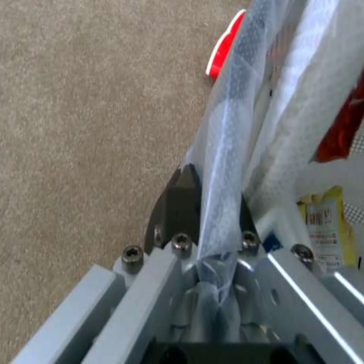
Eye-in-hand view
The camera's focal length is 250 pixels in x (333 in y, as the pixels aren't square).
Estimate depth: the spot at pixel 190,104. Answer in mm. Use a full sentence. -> Along the camera's viewing axis, the spot at pixel 190,104 is 442 millimeters out.
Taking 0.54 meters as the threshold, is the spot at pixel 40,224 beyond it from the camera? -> no
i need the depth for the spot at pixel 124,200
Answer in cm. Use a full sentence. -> The depth of the spot at pixel 124,200 is 35.6 centimeters.
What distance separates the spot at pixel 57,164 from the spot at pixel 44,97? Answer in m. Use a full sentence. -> The segment joining the spot at pixel 57,164 and the spot at pixel 44,97 has a length of 0.092 meters.
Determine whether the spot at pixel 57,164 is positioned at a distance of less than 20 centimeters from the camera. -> no
